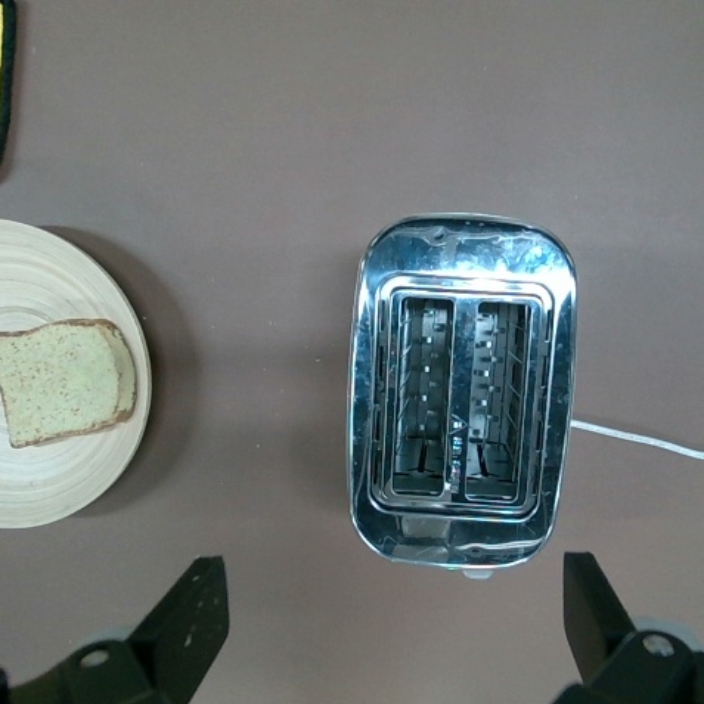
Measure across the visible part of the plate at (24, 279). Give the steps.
Actual span ≈ 28.0 cm
Edge pixels: (53, 235), (53, 520)
Span in the image = 520 − 235 = 285 px
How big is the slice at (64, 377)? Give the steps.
Actual span ≈ 11.2 cm
Edge pixels: (53, 322), (77, 434)
Span in the image = √((77 − 53)² + (434 − 322)²) = 115 px
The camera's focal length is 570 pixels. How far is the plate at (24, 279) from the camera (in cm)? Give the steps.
Depth = focal length × actual span / span in the image = 570 × 28.0 / 285 = 56.0 cm
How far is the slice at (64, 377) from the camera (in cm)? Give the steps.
Depth = focal length × actual span / span in the image = 570 × 11.2 / 115 = 55.5 cm
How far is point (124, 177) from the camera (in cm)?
56.1
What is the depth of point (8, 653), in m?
0.62
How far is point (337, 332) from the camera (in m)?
0.57
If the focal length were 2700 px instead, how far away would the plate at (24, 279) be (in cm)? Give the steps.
Depth = focal length × actual span / span in the image = 2700 × 28.0 / 285 = 265.3 cm
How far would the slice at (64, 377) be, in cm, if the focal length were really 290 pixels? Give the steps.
Depth = focal length × actual span / span in the image = 290 × 11.2 / 115 = 28.2 cm
